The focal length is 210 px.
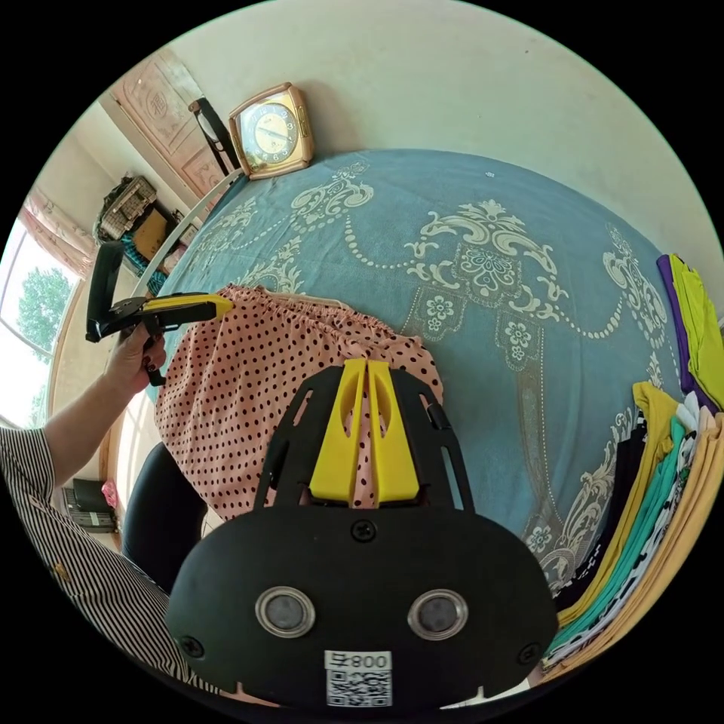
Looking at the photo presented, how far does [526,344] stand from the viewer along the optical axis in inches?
8.63

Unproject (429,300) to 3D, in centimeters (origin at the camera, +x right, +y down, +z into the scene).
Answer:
(8.6, -9.1, 27.0)

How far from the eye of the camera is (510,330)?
0.229 metres

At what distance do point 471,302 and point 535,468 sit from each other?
221 millimetres

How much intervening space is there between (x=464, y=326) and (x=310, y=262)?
0.283 m

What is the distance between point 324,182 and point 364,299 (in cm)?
45.2

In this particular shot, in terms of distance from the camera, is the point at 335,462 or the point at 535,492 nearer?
the point at 335,462

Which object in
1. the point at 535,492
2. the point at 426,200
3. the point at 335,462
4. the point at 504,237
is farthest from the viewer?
the point at 426,200

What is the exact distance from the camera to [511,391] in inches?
8.23

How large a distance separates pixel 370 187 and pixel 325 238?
0.190 metres

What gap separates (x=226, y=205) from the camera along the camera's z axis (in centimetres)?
58.3

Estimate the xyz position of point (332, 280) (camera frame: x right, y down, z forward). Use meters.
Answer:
(-0.053, -0.139, 0.321)

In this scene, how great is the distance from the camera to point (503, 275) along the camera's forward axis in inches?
10.02

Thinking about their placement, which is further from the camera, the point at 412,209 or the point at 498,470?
the point at 412,209

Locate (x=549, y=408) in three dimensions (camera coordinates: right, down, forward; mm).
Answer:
(216, 47, 190)

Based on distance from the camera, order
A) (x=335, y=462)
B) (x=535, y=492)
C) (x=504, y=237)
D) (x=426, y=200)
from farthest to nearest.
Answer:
(x=426, y=200), (x=504, y=237), (x=535, y=492), (x=335, y=462)

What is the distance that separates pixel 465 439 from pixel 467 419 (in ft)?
0.071

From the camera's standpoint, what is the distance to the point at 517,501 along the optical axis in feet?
0.553

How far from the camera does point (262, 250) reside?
15.94 inches

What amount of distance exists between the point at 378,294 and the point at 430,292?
0.074m

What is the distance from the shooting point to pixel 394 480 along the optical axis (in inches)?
2.49

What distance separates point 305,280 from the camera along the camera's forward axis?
13.29 inches

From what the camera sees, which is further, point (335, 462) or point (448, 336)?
point (448, 336)
